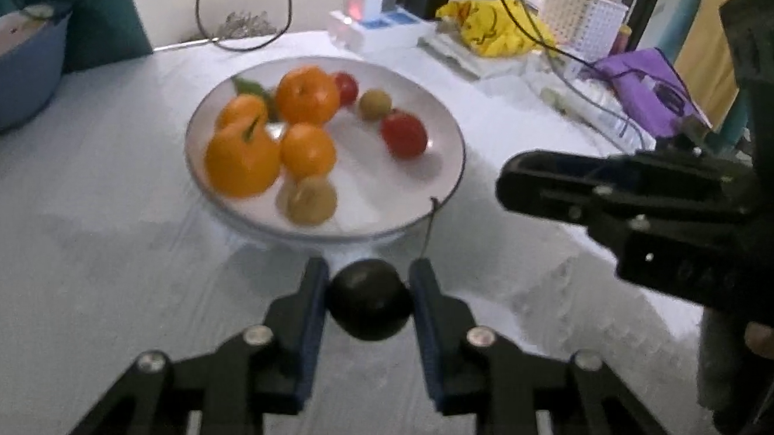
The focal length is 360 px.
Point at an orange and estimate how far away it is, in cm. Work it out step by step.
Position in the image: (308, 94)
Edge pixels: (275, 94), (339, 96)
Size in the image = √((339 − 275)² + (96 − 94)²) = 64 px
Physical size ≈ 4.3 cm
Depth = focal length × physical size ÷ size in the image = 360 × 4.3 ÷ 64 = 24.2 cm
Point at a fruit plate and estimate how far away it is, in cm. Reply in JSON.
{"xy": [386, 194], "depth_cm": 22.1}
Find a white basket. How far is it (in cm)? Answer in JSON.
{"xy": [584, 23], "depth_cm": 37.1}
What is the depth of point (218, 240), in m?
0.18
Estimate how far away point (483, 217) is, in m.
0.23
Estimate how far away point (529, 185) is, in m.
0.14
